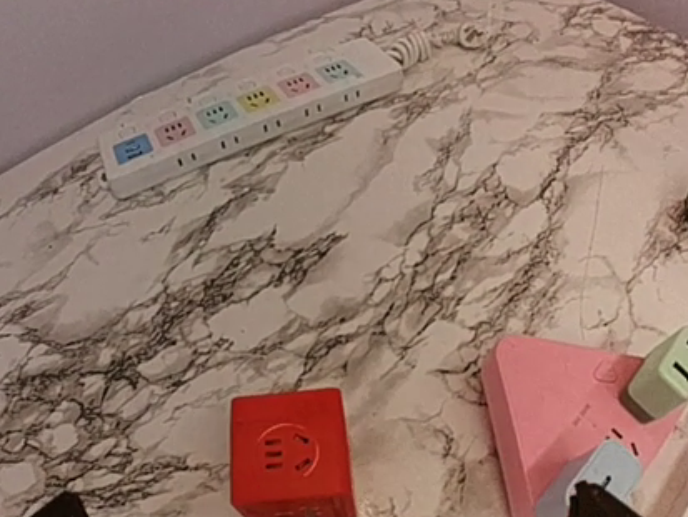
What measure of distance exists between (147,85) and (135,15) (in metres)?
0.088

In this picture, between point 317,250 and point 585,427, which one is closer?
point 585,427

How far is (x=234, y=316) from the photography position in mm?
393

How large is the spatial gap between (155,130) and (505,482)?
16.29 inches

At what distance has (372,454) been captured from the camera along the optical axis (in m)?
0.322

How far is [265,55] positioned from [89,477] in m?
0.493

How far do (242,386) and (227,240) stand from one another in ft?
0.429

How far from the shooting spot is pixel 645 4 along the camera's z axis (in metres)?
0.673

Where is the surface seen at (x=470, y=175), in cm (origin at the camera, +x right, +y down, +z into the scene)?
(10.8, -6.9, 46.7)

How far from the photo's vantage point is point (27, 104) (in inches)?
20.36

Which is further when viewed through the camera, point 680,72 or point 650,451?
point 680,72

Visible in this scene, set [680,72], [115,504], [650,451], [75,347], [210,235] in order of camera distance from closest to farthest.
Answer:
[650,451] → [115,504] → [75,347] → [210,235] → [680,72]

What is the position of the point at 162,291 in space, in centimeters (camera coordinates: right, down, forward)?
(-13.7, 2.5, 41.2)

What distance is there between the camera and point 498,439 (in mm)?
297

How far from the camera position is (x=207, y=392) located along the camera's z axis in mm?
355

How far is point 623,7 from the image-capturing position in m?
0.707

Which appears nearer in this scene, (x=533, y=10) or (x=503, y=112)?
(x=503, y=112)

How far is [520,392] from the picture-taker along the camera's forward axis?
291 mm

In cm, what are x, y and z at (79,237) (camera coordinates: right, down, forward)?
(-23.1, -1.7, 45.6)

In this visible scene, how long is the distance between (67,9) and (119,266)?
0.924 feet

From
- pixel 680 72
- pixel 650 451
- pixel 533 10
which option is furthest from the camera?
pixel 533 10

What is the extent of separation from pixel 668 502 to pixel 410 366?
18.9 cm

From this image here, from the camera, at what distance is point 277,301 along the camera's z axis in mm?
399
